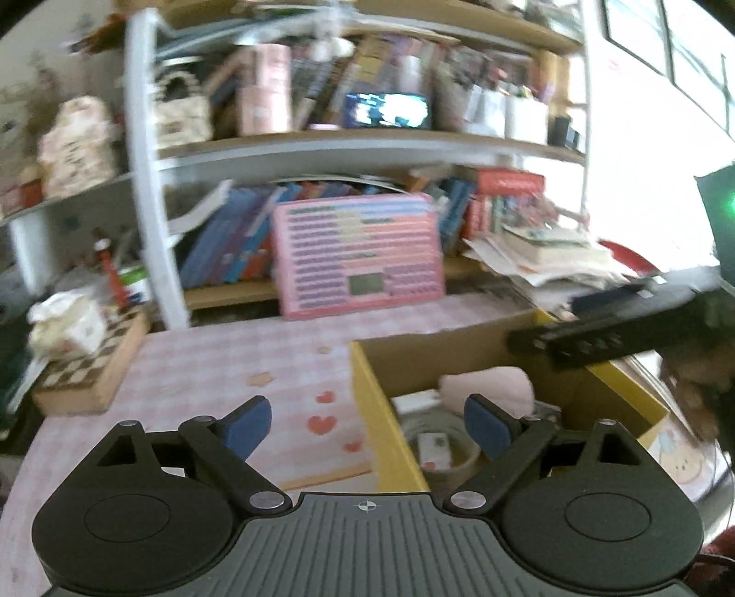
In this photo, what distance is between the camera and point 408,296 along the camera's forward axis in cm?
65.8

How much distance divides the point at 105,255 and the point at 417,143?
0.68 meters

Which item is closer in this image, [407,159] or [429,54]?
[429,54]

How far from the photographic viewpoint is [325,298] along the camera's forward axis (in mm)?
621

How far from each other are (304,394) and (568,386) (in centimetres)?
32.9

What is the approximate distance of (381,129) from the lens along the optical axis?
55.0 centimetres

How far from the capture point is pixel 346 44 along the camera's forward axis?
1.336ft

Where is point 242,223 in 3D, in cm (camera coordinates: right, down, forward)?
(-24.7, -18.2, 62.2)

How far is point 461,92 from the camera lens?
0.54 m

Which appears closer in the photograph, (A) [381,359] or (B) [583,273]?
(A) [381,359]

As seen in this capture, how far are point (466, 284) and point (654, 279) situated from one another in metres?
0.56

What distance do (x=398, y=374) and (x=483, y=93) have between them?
0.55 metres

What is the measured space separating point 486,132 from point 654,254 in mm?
1014

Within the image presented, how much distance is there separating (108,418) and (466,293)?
2.292 ft

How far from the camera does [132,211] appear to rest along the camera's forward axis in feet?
2.30

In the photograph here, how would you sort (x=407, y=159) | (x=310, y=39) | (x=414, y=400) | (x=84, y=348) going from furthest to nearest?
(x=407, y=159), (x=310, y=39), (x=84, y=348), (x=414, y=400)

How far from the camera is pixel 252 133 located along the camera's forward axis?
487 millimetres

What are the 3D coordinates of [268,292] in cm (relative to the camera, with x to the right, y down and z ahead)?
(-19.2, -4.6, 63.4)

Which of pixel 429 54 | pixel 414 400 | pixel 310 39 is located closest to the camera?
pixel 414 400

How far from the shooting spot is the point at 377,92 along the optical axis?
563 millimetres

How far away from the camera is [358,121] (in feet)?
1.79

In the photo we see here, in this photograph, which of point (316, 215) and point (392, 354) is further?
point (316, 215)

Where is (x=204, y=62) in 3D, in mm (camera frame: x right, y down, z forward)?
(-291, -450, 428)
